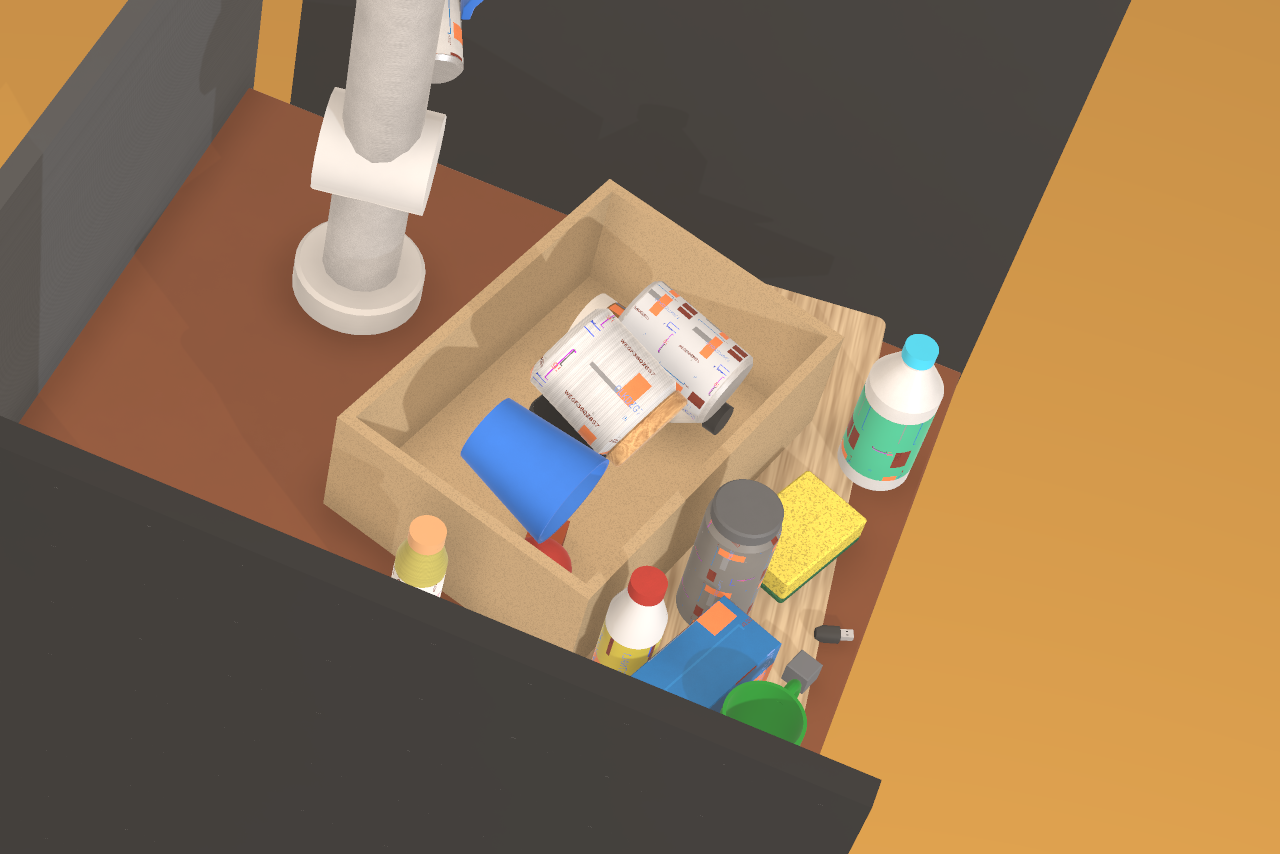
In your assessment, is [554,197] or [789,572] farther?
[554,197]

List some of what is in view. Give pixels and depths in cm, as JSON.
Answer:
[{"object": "bottle", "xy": [634, 622], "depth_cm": 208.5}]

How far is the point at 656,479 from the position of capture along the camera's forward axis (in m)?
2.33

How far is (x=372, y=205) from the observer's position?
2.26m

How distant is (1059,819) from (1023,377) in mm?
710

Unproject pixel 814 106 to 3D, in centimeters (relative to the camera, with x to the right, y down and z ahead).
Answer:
(16.8, -30.9, 254.0)

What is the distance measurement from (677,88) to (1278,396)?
1511mm

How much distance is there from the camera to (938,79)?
2464 millimetres

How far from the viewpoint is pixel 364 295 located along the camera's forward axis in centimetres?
234.9

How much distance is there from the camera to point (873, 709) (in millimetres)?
3315

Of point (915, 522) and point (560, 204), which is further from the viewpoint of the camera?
point (915, 522)

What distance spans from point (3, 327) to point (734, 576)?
2.037ft

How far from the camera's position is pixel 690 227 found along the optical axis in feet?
8.91

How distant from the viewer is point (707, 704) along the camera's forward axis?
209.5 cm

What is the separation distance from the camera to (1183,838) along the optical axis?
10.775ft

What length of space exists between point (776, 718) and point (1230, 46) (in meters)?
2.42

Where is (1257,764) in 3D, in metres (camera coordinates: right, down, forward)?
(0.790, 0.432, 3.375)

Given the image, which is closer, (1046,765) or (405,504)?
(405,504)
